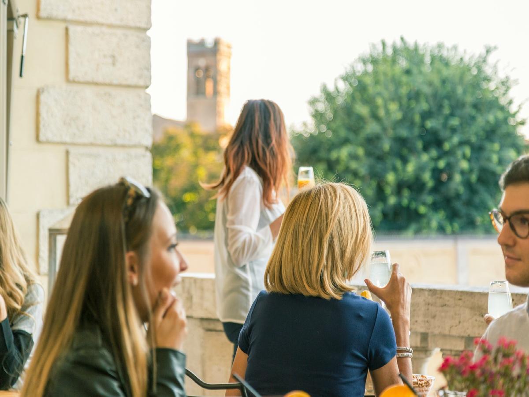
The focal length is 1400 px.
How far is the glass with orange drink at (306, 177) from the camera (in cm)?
608.6
